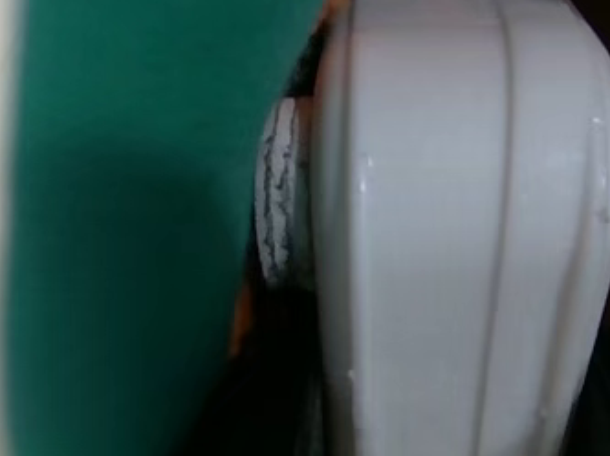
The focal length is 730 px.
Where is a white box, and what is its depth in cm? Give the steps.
Pixel: (466, 303)
Edges: (315, 289), (607, 289)
Size in the image = 607 - 315 = 292 px
True size: about 2.7 cm
Distance from the camera = focal length * true size / size in the image = 730 * 2.7 / 292 = 6.8 cm
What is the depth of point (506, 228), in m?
0.06
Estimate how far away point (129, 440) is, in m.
0.07
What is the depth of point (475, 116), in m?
0.06
